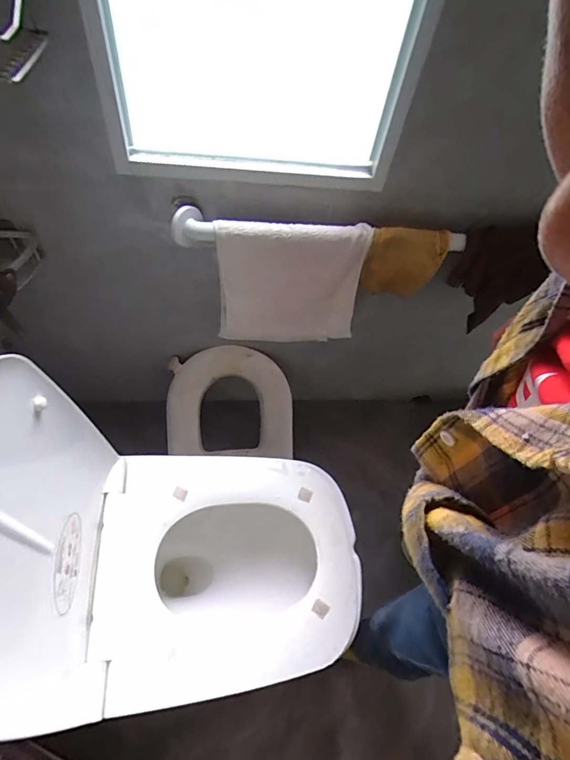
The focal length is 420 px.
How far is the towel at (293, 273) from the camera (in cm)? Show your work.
Edges: (214, 240), (372, 240)
True span ≈ 34.7 cm
Apparent span = 372 − 214 = 158 px
Depth = focal length × true span ÷ apparent span = 420 × 34.7 ÷ 158 = 92.2 cm
